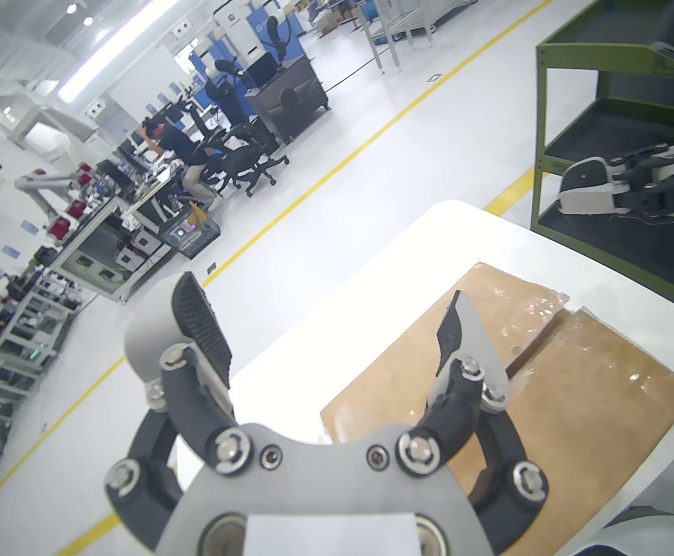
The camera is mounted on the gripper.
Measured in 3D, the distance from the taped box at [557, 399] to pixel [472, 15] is 447 cm.
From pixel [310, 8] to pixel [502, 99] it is 622 cm.
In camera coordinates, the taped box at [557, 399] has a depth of 23 cm.
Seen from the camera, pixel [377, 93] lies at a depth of 271 cm.
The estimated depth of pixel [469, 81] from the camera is 200 cm.
